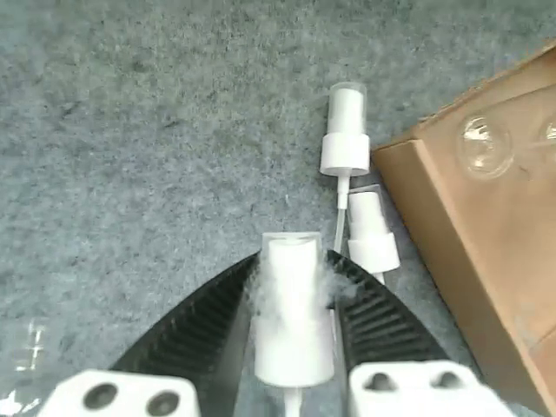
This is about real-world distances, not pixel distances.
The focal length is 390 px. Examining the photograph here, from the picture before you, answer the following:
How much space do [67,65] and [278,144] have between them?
10.0 cm

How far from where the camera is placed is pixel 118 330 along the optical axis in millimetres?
173

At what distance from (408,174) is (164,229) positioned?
0.376 ft

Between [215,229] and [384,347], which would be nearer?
[384,347]

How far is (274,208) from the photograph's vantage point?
19.7 centimetres

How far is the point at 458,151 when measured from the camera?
0.762 feet

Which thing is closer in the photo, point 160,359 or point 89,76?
point 160,359

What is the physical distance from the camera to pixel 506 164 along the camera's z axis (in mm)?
244

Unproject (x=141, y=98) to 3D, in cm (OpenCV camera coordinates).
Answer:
(-6.2, -5.0, 17.9)

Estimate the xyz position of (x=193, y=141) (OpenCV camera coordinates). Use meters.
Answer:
(-0.040, -0.032, 0.186)

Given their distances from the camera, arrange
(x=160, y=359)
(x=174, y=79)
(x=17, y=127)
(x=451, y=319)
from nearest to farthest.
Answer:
(x=160, y=359)
(x=17, y=127)
(x=174, y=79)
(x=451, y=319)

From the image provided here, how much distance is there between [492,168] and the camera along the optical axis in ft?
0.789

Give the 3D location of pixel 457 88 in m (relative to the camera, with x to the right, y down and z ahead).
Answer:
(0.107, -0.072, 0.236)

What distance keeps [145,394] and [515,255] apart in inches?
9.58

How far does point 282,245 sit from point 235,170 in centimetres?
8.5

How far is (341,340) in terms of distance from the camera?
93mm

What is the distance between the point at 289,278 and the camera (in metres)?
0.113

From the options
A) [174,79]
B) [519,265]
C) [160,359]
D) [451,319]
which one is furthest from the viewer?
[519,265]

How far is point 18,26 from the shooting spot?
6.46 inches

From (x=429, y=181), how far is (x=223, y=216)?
0.094 m

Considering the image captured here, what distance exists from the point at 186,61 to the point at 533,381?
0.208 metres

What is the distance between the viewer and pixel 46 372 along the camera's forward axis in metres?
0.164

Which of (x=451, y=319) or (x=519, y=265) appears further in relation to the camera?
(x=519, y=265)
